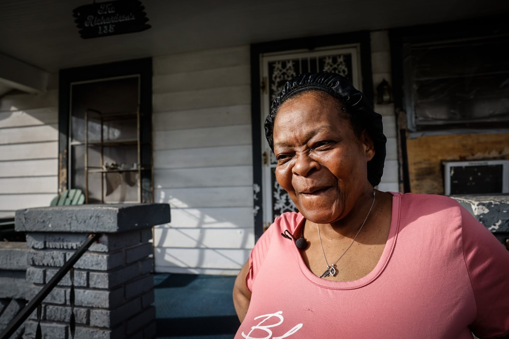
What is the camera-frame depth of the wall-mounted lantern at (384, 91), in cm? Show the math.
Opposite edges: (383, 78), (384, 104)
Real size parallel to the image plane ≈ 28.0 cm
Size in the image = sqrt((384 - 383)^2 + (104 - 78)^2) = 26 px
Focal length ≈ 300 px
Depth = focal length * real size / size in the image = 300 * 28.0 / 26 = 323.1 cm
